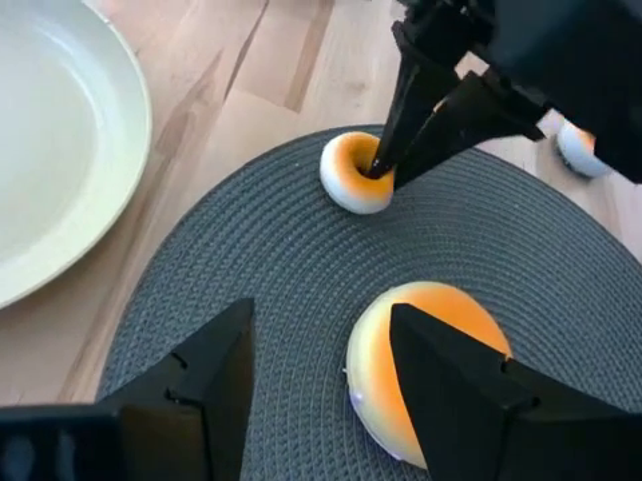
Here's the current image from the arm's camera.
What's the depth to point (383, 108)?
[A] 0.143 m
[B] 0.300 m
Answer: B
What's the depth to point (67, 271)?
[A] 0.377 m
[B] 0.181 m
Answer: B
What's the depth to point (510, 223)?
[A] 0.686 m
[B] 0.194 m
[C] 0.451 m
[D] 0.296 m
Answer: D
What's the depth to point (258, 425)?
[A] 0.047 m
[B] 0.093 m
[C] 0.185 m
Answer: C
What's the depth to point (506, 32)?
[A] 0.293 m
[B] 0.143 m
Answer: B
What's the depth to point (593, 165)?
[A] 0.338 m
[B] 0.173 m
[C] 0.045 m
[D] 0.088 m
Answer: A
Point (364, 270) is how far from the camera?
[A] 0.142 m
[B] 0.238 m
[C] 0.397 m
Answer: B
